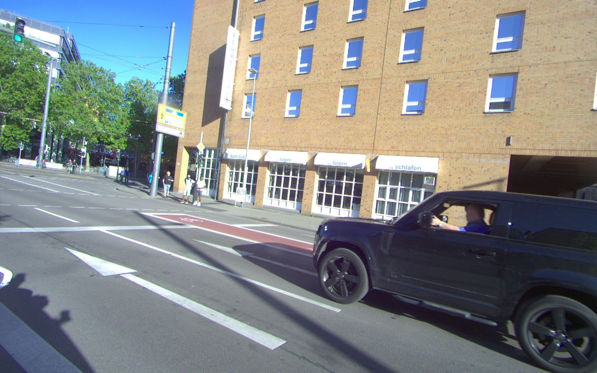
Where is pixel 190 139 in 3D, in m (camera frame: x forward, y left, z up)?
(25.58, 9.11, 4.47)

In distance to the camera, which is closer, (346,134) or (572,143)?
(572,143)

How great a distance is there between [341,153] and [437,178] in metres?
5.49

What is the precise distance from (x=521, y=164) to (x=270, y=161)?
1457 cm

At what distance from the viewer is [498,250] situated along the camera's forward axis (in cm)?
372

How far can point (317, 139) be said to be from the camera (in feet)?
63.1

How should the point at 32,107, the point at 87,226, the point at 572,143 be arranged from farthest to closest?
the point at 32,107 → the point at 572,143 → the point at 87,226

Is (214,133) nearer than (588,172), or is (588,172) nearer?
(588,172)

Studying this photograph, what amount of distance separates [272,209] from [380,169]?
7764 millimetres

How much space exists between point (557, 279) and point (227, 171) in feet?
71.4

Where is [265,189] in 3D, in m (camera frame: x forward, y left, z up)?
(21.30, 2.37, 0.38)

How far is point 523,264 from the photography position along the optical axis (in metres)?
3.55

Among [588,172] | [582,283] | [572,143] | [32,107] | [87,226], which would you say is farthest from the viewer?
[32,107]

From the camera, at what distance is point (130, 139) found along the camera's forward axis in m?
49.1

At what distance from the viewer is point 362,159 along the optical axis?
17.4 meters

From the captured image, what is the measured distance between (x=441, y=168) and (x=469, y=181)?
1.45 meters

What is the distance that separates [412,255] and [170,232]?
6.81m

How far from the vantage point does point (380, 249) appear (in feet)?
14.3

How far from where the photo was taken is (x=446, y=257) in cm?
395

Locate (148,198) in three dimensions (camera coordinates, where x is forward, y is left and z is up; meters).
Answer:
(20.33, 10.00, -0.22)

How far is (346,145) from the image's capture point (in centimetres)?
1822

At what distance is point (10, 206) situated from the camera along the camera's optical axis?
950 cm

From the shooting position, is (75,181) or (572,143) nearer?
(572,143)
